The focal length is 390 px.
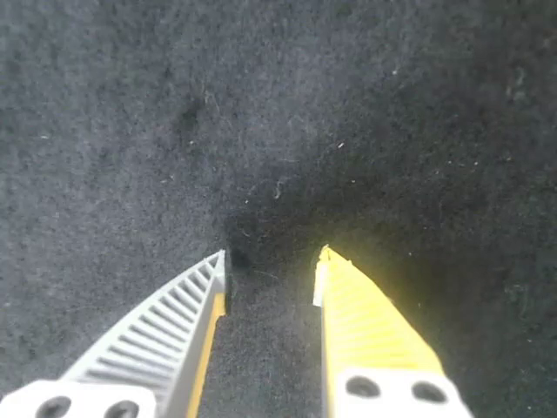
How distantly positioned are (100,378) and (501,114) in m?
0.12

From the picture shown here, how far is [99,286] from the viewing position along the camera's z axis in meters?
0.13

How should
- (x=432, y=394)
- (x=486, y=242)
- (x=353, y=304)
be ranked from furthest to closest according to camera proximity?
(x=486, y=242) > (x=353, y=304) > (x=432, y=394)

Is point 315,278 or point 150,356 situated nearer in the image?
point 150,356

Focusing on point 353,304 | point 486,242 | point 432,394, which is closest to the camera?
point 432,394

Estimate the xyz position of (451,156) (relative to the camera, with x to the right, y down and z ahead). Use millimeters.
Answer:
(52, -14, 114)

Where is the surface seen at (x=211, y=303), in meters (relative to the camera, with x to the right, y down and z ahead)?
(-0.015, 0.027, 0.106)

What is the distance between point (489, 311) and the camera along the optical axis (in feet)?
0.43

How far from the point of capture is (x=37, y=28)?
0.10 meters

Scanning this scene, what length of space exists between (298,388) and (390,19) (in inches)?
4.79

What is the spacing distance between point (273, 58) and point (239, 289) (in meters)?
0.07

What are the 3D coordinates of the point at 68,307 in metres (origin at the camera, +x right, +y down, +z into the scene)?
(-0.066, 0.034, 0.131)

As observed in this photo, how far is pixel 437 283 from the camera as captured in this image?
0.417 ft

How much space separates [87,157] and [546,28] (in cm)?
13.1

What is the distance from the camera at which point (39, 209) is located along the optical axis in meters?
0.12

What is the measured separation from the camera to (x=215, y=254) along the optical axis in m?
0.12

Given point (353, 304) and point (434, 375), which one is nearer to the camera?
point (434, 375)

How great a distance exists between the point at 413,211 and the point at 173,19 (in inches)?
3.40

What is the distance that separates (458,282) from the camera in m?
0.13

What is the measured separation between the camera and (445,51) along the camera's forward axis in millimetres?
105

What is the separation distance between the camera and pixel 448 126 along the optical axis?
4.39 inches

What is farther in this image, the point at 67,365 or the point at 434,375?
the point at 67,365

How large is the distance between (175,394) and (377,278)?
0.243 ft
